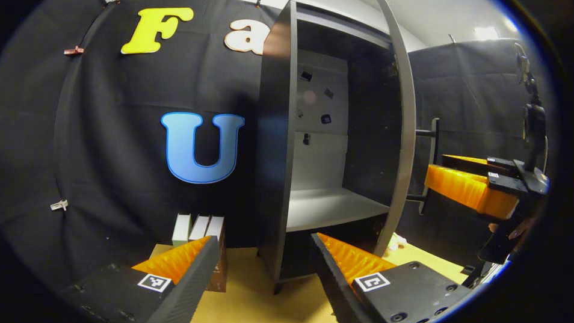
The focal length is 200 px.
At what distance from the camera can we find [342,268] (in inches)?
4.07

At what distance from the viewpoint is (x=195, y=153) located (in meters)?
0.698

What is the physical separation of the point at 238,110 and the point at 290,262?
677 mm

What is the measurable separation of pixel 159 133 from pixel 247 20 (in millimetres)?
763

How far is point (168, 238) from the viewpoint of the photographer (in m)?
0.673

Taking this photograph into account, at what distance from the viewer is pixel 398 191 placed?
0.497 meters

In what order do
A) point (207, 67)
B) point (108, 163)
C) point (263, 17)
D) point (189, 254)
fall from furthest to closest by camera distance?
point (263, 17) → point (207, 67) → point (108, 163) → point (189, 254)

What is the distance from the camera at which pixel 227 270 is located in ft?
1.815

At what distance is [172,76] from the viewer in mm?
596

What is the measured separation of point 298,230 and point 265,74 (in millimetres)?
545

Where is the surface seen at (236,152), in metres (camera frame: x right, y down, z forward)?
(-0.210, -0.042, 0.783)

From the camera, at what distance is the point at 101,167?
0.491 meters

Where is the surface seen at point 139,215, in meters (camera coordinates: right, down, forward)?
(-0.601, 0.273, 0.600)

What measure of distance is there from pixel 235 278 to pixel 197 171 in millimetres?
493

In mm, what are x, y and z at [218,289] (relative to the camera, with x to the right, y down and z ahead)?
(-179, 433, 417)

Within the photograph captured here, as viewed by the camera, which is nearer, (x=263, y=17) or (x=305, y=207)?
(x=305, y=207)

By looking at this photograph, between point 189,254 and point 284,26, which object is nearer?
point 189,254

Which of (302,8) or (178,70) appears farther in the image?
(178,70)

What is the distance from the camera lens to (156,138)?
0.609 metres

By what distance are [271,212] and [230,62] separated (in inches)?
27.59

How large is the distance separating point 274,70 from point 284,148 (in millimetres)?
266

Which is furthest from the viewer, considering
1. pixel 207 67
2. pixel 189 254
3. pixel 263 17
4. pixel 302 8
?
pixel 263 17

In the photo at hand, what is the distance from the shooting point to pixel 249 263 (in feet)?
2.106
